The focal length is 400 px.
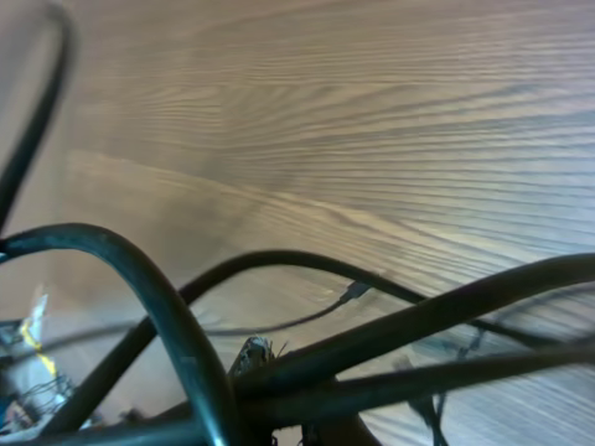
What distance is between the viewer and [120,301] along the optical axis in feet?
2.14

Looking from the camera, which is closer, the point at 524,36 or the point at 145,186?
the point at 524,36

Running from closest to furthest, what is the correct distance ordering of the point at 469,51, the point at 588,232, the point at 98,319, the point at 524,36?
the point at 588,232
the point at 524,36
the point at 469,51
the point at 98,319

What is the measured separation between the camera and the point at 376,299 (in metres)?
0.36

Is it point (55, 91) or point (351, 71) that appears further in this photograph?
point (55, 91)

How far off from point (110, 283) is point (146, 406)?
0.21 m

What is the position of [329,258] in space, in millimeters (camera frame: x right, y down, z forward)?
(31, 35, 401)

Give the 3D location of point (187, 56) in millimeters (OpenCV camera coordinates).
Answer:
(-160, -243, 582)

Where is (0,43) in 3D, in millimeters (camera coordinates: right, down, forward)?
(-550, -331, 733)

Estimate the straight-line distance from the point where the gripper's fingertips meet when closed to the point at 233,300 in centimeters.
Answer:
40.0

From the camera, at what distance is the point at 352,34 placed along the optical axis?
1.318 ft

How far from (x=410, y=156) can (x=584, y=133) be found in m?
0.13

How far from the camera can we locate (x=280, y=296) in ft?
1.43

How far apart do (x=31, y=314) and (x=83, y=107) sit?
454mm

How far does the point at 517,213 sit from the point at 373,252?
123 mm

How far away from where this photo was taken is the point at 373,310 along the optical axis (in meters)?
0.37

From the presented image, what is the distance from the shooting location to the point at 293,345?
0.42 metres

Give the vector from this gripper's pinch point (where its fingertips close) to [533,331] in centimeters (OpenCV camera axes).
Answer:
(16.9, 4.3, 19.0)

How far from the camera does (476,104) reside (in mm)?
321

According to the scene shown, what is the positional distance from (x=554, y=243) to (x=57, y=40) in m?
0.93

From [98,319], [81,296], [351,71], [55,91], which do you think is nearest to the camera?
[351,71]

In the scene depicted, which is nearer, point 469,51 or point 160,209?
point 469,51

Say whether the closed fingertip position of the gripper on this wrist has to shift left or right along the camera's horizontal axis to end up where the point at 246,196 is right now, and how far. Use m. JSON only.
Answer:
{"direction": "left", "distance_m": 0.061}

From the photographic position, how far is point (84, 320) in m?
0.73

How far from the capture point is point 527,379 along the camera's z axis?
28.5 cm

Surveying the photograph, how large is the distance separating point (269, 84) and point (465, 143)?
24.4 centimetres

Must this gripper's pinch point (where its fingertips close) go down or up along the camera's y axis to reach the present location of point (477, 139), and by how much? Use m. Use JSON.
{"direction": "up", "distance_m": 0.101}
